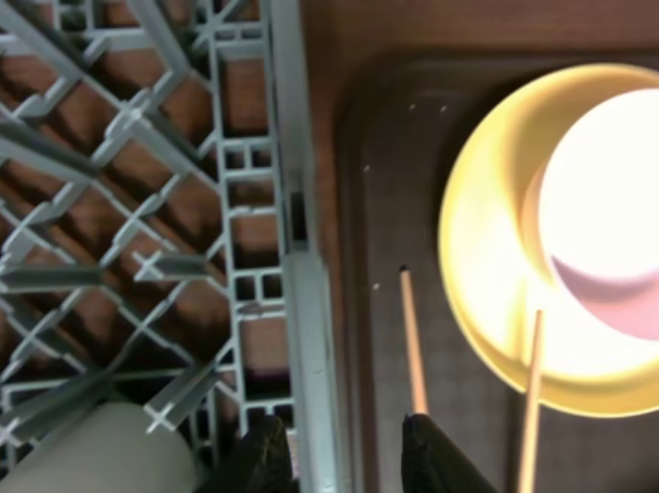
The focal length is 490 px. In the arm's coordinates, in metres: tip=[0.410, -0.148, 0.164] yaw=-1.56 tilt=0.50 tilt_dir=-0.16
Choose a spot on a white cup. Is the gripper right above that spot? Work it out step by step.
White cup: pixel (82, 477)
Where the gripper would land: (317, 377)
Gap right in the image ≈ -0.082 m
Gap up in the image ≈ -0.038 m
Image right, in the arm's axes = (cos(yaw), sin(yaw)) = (cos(-1.56), sin(-1.56)) = (0.011, -1.000)
Image up, in the arm's axes = (-sin(yaw), cos(yaw)) = (1.000, 0.011)
Move = gap right × image right + gap up × image up = -0.082 × (0.011, -1.000) + (-0.038) × (1.000, 0.011) = (-0.039, 0.082) m
New position = tip + move = (0.410, -0.148) + (-0.039, 0.082) = (0.371, -0.066) m
Distance to move = √((-0.039)² + 0.082²) = 0.091 m
Lined up (within 0.02 m)? 0.091 ≥ 0.02, so no
